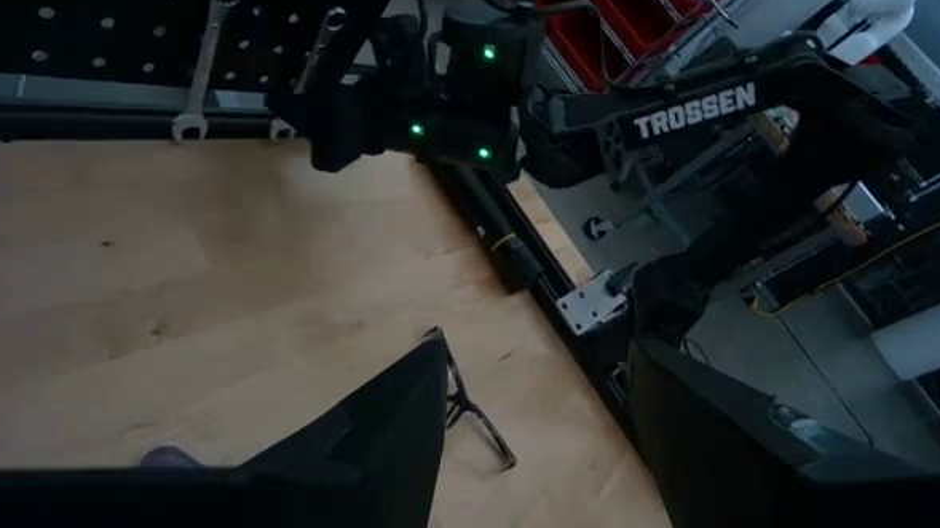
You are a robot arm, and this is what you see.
(1) Which way, right or left, is the wrong direction to pan the camera to centre the wrench at (217, 5)?
Solution: Right.
(2) If the gripper moved right, as seen from its wrist camera, would that carry it toward the wrench at (217, 5)?
Solution: No.
(3) Scanning sideways across the image, starting from which edge, right or left, would the peg board at (107, 29) turn up later?
Solution: Right.
